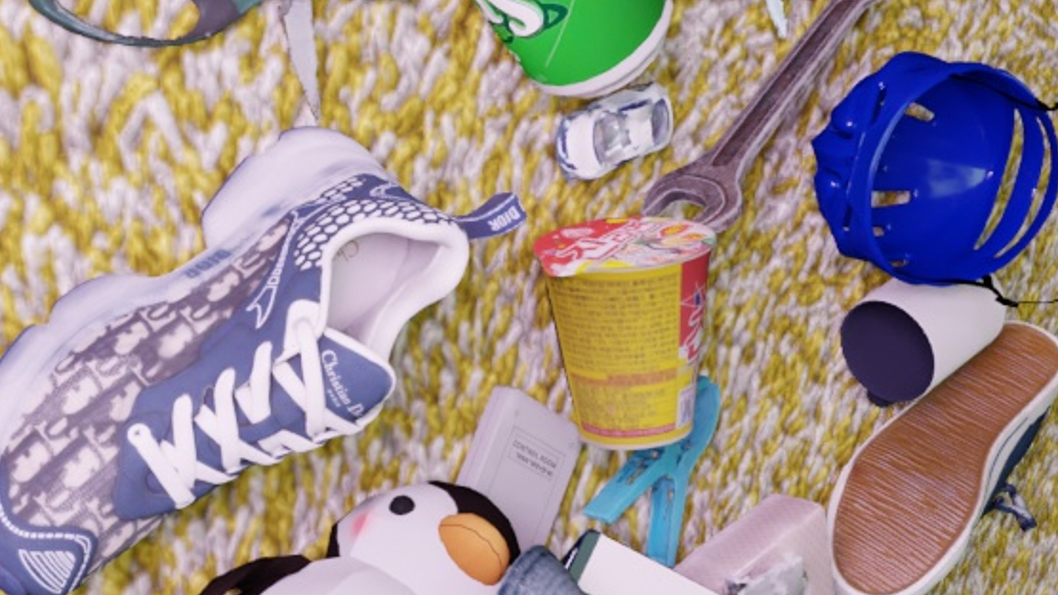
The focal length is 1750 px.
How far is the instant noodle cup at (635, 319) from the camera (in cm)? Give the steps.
Edge pixels: (623, 218), (623, 450)
Actual size: about 13.0 cm
Size in pixels = 450 - 218 = 232 px
Depth = focal length * actual size / size in pixels = 1750 * 13.0 / 232 = 98.1 cm
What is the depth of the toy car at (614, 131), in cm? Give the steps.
Edge pixels: (557, 159), (670, 106)
Actual size: about 7.1 cm
Size in pixels = sqrt((670 - 557)^2 + (159 - 106)^2) = 125 px
Depth = focal length * actual size / size in pixels = 1750 * 7.1 / 125 = 99.4 cm
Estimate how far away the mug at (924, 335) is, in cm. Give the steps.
Edge pixels: (857, 381), (986, 288)
Actual size: about 11.4 cm
Size in pixels = sqrt((986 - 857)^2 + (381 - 288)^2) = 159 px
Depth = focal length * actual size / size in pixels = 1750 * 11.4 / 159 = 125.5 cm
